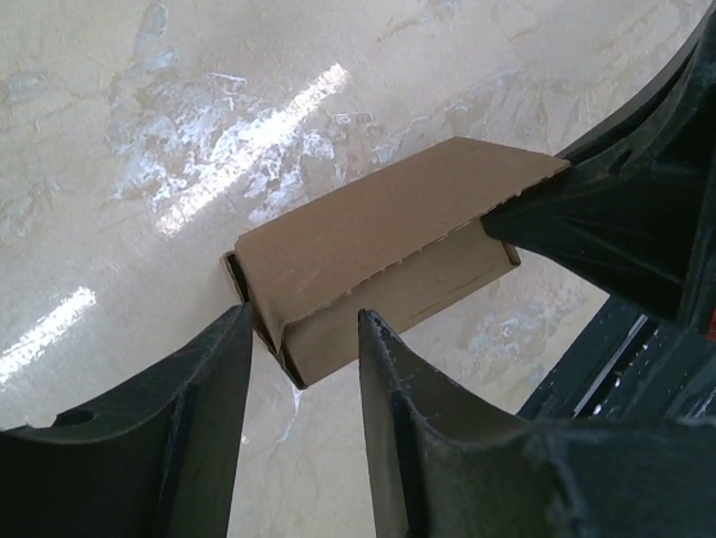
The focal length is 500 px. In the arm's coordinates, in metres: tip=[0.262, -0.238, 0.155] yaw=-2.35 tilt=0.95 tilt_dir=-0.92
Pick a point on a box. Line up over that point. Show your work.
Box: at (395, 243)
Going straight down, the gripper lands at: (304, 316)
Error right in the picture ≈ 0.032 m
Error up in the picture ≈ 0.023 m
Picture right, in the arm's axes = (cos(yaw), sin(yaw)) = (cos(-2.35), sin(-2.35)) = (-0.703, -0.711)
Picture up, in the arm's axes = (-sin(yaw), cos(yaw)) = (0.711, -0.703)
Move = error right × picture right + error up × picture up = 0.032 × (-0.703, -0.711) + 0.023 × (0.711, -0.703) = (-0.006, -0.039) m
Target = tip + move = (0.262, -0.238) + (-0.006, -0.039) = (0.256, -0.277) m
Length of the move = √((-0.006)² + (-0.039)²) = 0.039 m
Already lined up (within 0.02 m)? 0.039 ≥ 0.02, so no
